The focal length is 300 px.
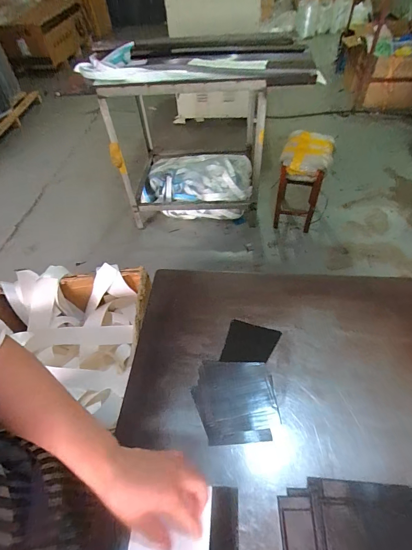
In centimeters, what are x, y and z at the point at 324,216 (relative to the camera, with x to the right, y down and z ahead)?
(72.3, -35.4, 185.0)

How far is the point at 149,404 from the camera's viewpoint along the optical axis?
513 millimetres

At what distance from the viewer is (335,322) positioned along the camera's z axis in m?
0.58

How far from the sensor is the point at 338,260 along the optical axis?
5.494ft

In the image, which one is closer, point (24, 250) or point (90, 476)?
point (90, 476)

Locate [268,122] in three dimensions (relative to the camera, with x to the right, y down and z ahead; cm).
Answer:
(51.4, -124.9, 250.2)

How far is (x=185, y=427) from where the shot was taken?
488 millimetres

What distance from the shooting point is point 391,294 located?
612mm

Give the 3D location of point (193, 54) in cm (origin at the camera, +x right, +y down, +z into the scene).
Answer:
(-6.2, -106.5, 147.0)

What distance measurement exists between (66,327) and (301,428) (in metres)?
0.67

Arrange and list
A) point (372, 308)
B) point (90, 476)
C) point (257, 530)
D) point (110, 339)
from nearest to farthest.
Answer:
point (90, 476), point (257, 530), point (372, 308), point (110, 339)

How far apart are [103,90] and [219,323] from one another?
1.20 m

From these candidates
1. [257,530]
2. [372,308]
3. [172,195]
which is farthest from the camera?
[172,195]

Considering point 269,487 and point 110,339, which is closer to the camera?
point 269,487

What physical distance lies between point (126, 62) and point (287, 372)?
1585 mm

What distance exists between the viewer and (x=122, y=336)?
0.89 meters

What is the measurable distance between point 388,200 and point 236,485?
1960mm

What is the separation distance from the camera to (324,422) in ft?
1.56

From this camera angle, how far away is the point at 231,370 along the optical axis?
0.54 metres

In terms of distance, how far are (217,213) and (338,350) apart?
1359mm

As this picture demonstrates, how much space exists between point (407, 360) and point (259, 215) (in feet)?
4.57

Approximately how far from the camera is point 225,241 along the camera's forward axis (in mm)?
1823

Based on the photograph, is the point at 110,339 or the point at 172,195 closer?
the point at 110,339
